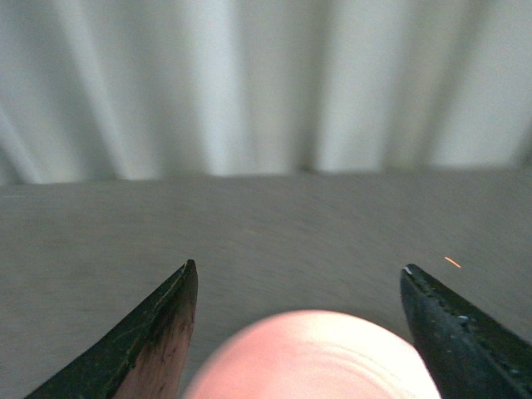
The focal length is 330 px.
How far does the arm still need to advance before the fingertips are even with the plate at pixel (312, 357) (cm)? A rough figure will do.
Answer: 12 cm
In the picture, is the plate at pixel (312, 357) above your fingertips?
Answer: No
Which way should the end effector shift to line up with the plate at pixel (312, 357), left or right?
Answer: Right
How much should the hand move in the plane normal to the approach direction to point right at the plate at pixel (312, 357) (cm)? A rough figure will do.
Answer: 4 cm right, 21 cm down
